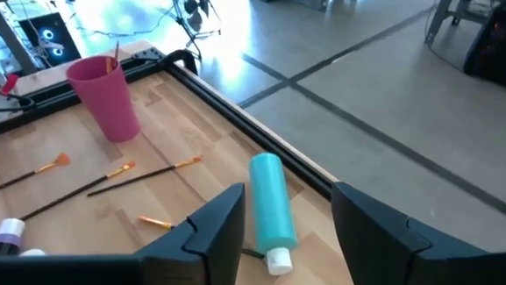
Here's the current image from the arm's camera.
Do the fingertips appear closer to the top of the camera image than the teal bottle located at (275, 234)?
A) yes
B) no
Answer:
A
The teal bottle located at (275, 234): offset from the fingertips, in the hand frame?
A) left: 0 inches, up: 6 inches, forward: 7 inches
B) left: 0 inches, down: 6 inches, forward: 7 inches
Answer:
B
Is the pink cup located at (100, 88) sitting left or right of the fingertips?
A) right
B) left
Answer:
B
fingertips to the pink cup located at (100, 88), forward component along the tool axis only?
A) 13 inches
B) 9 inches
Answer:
A
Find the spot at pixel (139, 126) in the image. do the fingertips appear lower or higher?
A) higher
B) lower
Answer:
B
